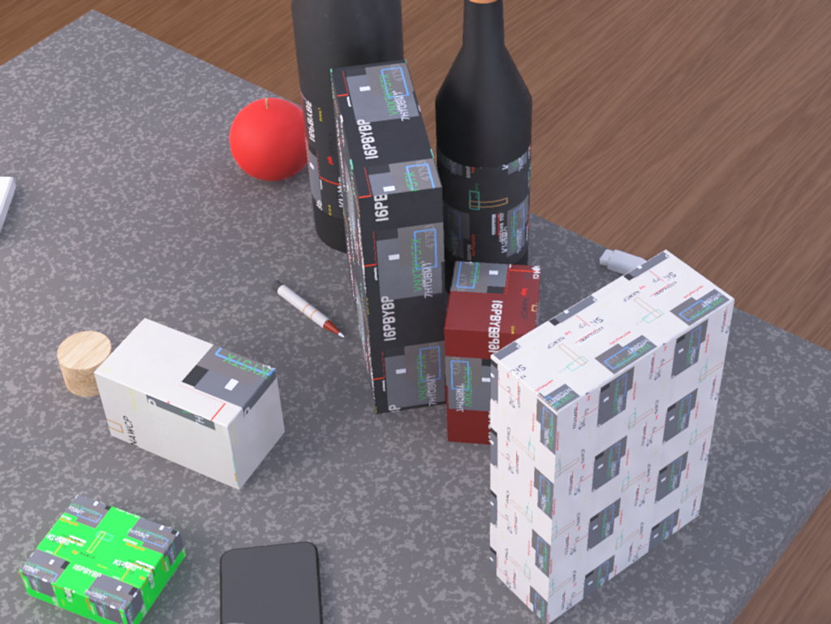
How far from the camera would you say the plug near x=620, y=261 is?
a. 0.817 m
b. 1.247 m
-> b.
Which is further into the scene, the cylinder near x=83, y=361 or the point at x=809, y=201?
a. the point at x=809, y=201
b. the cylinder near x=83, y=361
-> a.
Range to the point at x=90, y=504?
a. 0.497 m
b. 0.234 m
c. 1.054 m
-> c.
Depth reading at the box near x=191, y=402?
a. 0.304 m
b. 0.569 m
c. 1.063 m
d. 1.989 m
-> c.
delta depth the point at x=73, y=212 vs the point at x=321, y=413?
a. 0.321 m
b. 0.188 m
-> b.
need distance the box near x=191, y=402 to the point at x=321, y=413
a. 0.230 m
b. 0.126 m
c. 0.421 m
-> b.
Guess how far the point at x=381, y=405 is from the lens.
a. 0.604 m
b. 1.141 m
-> b.
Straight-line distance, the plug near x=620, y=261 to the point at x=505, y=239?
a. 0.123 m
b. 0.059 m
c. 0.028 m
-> a.
